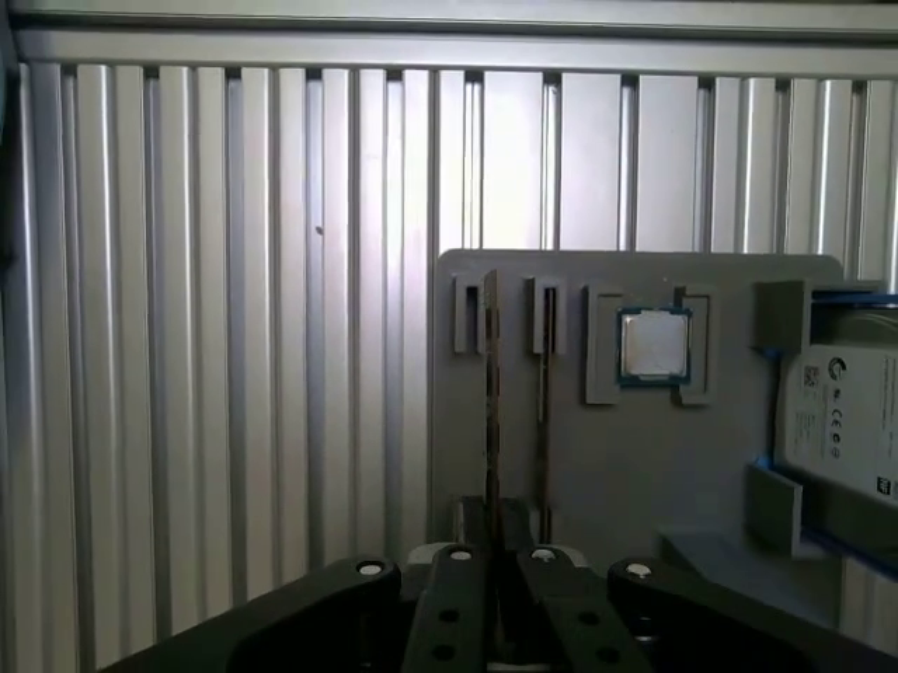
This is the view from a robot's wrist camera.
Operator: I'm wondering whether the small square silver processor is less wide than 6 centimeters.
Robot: yes
